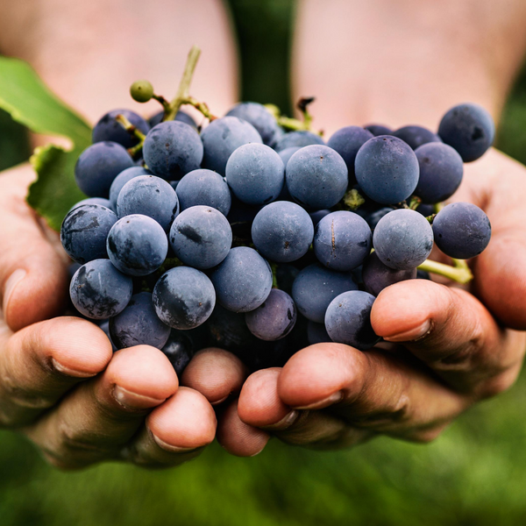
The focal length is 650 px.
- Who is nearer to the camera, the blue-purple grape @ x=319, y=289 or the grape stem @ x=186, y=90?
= blue-purple grape
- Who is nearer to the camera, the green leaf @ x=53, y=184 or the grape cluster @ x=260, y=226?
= grape cluster
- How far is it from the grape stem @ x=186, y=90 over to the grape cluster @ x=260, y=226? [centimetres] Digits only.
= 5.2
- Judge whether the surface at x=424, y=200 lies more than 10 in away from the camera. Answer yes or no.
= No.
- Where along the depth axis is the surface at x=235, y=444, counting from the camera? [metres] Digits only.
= 0.153
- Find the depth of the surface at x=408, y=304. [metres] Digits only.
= 0.138
